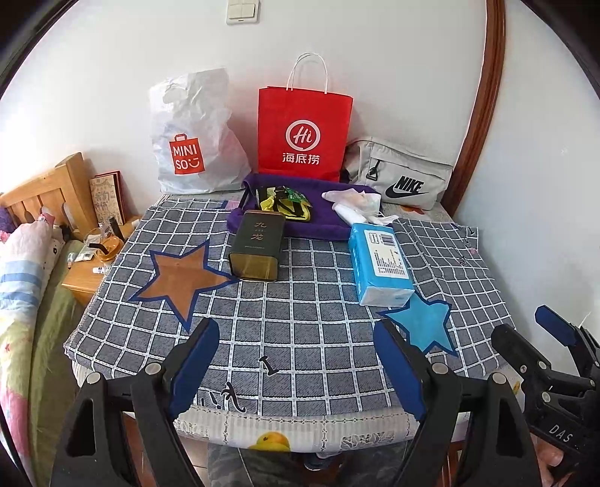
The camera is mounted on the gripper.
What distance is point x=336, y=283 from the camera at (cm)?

approx. 40.3 cm

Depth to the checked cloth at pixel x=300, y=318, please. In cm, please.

approx. 34.5 cm

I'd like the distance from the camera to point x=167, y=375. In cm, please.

approx. 6.6 cm

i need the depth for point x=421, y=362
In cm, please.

approx. 7.5 cm

